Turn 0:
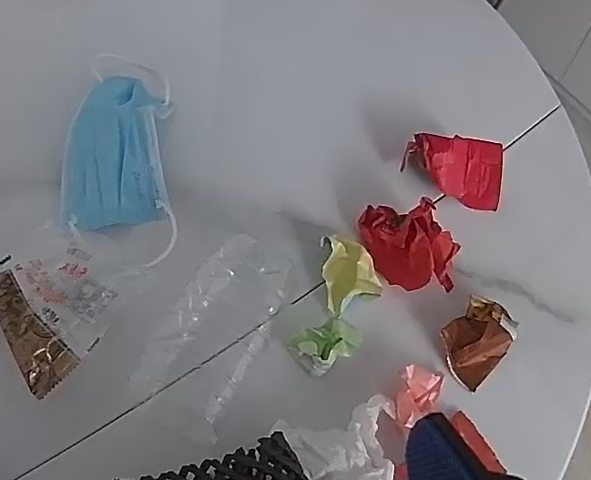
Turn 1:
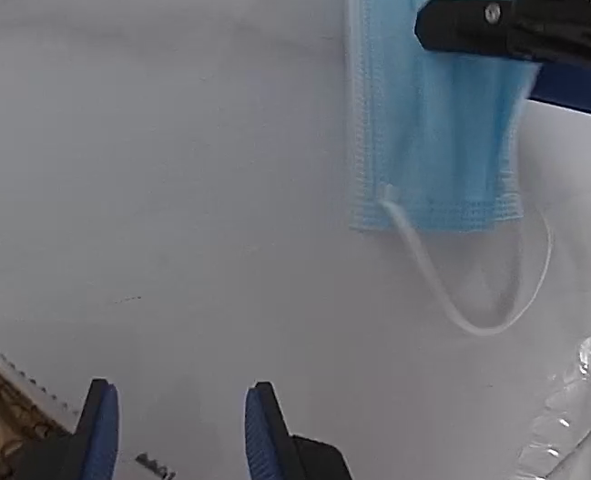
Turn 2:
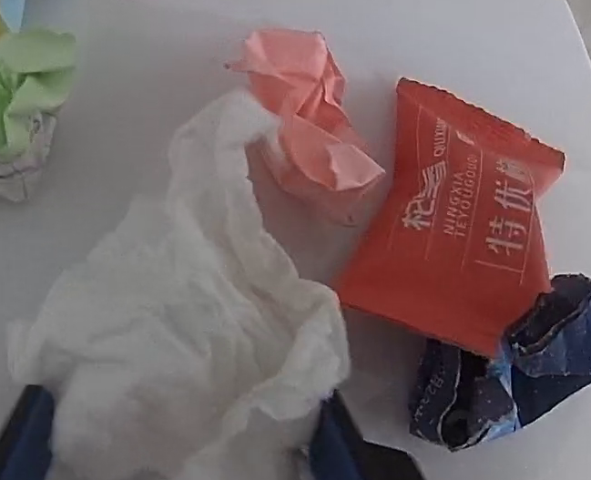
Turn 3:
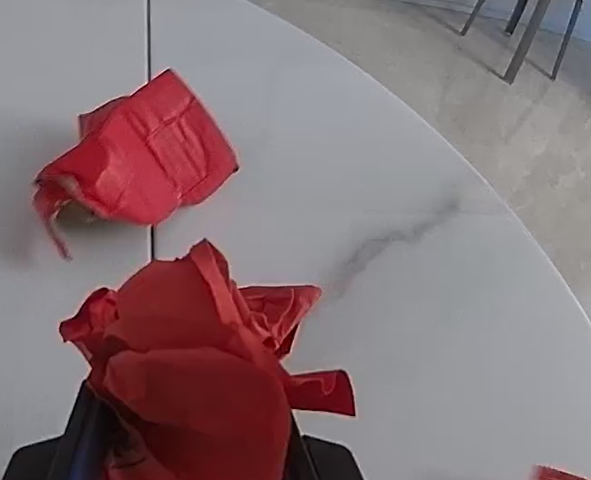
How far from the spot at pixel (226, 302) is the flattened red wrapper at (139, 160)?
14.6 centimetres

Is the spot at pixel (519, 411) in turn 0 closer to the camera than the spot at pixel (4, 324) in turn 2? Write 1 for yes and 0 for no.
0

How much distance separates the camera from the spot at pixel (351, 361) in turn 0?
37.6 centimetres

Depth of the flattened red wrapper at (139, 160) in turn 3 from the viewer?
22.4 centimetres

